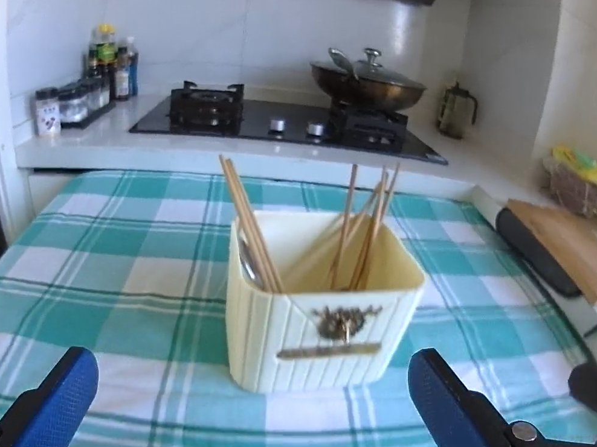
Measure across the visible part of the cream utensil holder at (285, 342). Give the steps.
Actual size ~ 17.3 cm
Opposite edges: (323, 387), (327, 212)
Size in pixels = sqrt((327 - 323)**2 + (387 - 212)**2) = 175 px
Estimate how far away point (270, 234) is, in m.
0.372
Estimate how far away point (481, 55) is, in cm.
93.1
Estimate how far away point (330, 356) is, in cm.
30.5
